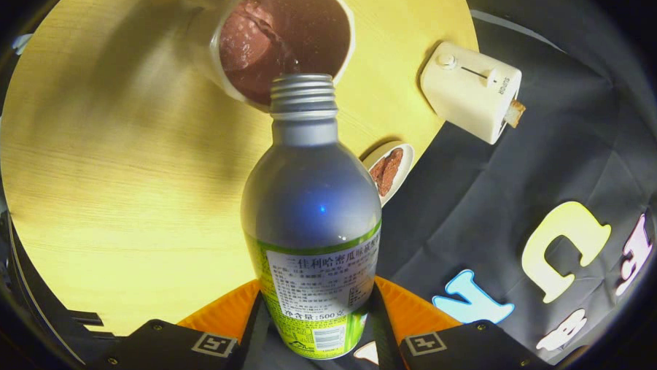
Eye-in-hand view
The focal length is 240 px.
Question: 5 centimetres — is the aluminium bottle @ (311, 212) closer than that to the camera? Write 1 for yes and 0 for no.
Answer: 0

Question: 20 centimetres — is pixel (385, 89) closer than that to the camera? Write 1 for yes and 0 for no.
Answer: 0

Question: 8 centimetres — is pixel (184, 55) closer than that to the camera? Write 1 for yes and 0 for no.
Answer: 0

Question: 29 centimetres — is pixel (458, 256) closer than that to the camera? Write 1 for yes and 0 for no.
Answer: 0

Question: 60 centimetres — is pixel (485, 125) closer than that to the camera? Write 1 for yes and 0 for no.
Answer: 1

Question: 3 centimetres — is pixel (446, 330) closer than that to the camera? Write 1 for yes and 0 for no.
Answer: 0

